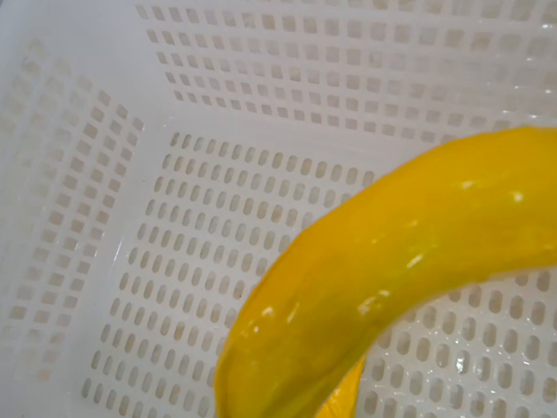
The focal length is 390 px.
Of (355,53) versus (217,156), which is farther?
(217,156)

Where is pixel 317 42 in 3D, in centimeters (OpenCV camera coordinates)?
(1.8, -7.4, 19.3)

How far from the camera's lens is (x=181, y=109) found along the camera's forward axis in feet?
0.891

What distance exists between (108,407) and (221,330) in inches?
3.31

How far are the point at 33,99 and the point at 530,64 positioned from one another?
23.6cm

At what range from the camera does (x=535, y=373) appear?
0.189 meters

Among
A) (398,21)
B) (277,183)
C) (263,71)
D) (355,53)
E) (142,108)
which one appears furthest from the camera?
(142,108)

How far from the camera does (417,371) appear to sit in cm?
20.0

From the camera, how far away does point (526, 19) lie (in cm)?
15.5

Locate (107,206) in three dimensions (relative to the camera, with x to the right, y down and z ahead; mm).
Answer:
(-110, -1, 252)

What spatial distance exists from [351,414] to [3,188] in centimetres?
20.7

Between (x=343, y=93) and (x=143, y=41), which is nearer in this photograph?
(x=343, y=93)

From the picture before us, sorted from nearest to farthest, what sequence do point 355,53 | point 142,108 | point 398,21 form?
point 398,21 < point 355,53 < point 142,108

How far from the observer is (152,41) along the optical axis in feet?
0.762

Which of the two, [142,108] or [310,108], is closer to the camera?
[310,108]

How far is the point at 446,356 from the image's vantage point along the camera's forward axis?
198 mm

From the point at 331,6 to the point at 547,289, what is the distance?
165mm

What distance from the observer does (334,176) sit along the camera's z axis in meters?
0.238

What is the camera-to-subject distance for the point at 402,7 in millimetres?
167

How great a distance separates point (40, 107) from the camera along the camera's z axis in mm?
212

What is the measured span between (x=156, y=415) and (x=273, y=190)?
0.470ft

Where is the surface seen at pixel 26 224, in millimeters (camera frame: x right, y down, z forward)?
(-140, 8, 214)

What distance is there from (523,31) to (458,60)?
0.025m
